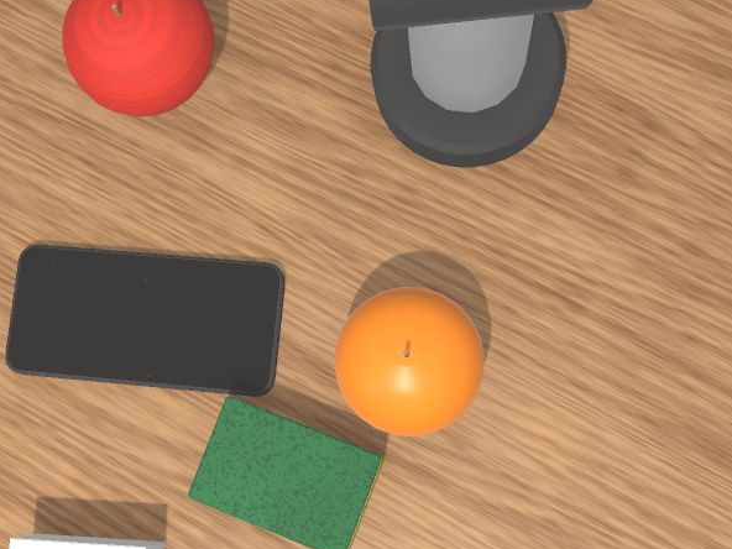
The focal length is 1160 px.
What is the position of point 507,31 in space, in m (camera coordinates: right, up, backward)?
(0.062, 0.106, -0.511)

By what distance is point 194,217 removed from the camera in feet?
2.135

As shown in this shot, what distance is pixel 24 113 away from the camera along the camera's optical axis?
0.669 m

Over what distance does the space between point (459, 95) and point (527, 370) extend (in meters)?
0.151

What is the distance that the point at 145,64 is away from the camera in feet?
1.956

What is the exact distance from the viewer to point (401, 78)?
61.9 centimetres

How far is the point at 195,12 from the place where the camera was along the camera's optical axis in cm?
61.0

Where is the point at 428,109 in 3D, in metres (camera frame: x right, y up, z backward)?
(0.033, 0.087, -0.615)

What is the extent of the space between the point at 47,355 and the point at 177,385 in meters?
0.076

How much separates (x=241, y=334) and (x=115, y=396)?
0.261ft

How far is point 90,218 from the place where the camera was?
0.655 metres

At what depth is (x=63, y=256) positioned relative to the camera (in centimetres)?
64.4

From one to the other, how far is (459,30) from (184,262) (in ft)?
0.720

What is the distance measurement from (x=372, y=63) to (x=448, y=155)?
6.4cm

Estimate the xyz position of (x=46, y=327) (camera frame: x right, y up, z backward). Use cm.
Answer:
(-17.8, -2.9, -63.8)

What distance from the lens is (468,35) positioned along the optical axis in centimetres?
50.5

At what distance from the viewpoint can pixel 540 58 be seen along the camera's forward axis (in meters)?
0.615
